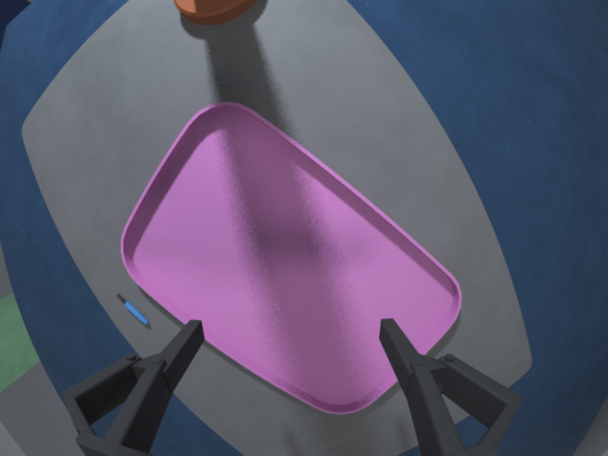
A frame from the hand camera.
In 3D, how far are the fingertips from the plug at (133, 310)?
20.6 centimeters
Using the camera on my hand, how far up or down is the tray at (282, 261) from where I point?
1.6 centimeters up
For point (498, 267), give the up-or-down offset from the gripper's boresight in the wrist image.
0.3 centimeters up
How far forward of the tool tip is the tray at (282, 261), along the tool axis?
9.7 centimeters
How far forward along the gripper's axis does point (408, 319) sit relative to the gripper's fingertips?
9.5 centimeters
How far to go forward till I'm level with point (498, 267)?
9.7 centimeters
